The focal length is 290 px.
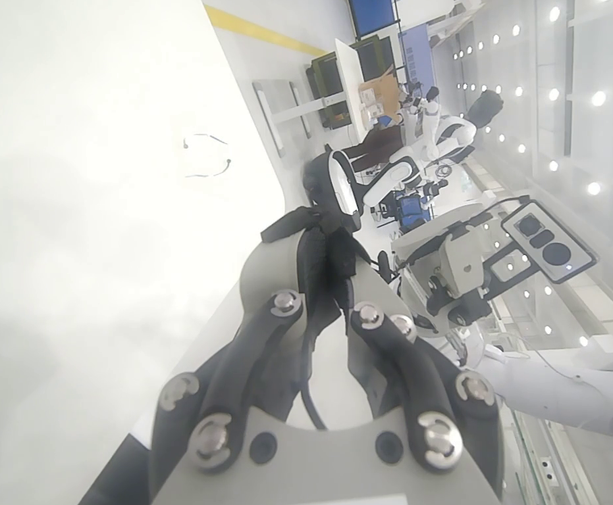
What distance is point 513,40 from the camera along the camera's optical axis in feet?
18.786

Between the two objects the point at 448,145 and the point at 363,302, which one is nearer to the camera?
the point at 363,302

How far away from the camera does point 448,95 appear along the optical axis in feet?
21.057

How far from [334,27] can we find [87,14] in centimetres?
521.9

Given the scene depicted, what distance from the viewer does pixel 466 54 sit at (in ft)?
20.333

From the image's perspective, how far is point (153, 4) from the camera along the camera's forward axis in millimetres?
354

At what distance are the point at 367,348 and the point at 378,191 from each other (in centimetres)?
248.1

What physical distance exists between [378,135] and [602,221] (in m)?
5.658

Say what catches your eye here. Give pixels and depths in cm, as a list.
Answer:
- black strip (286, 229): 12.9 cm

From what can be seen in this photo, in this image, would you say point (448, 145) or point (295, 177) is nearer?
point (448, 145)

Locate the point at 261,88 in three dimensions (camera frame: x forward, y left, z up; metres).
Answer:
(1.934, 0.290, 1.093)

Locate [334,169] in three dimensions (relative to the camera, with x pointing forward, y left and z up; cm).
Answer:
(229.3, -23.2, 66.4)

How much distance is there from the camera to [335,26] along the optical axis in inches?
176.49

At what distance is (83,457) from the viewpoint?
22.7 cm

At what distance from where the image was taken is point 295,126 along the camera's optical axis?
7.936 feet

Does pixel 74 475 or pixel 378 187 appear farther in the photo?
pixel 378 187

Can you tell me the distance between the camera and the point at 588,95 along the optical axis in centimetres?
472.5

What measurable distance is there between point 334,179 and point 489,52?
665.3 cm
